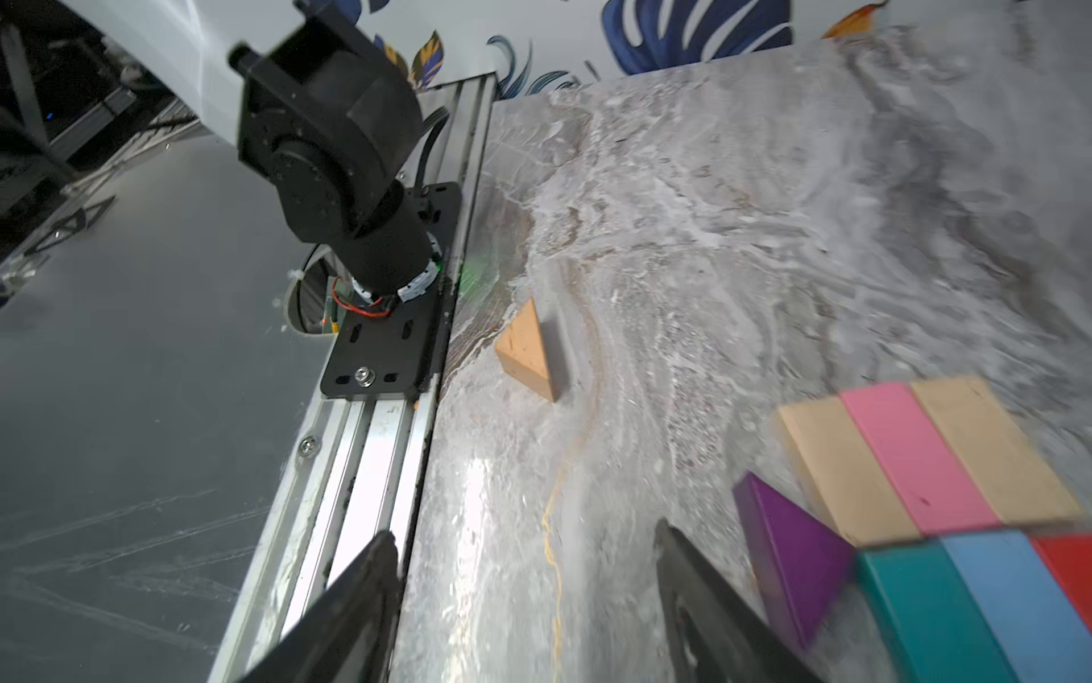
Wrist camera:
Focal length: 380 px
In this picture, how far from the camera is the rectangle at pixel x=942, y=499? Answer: 158 millimeters
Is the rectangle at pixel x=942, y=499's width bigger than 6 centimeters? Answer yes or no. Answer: No
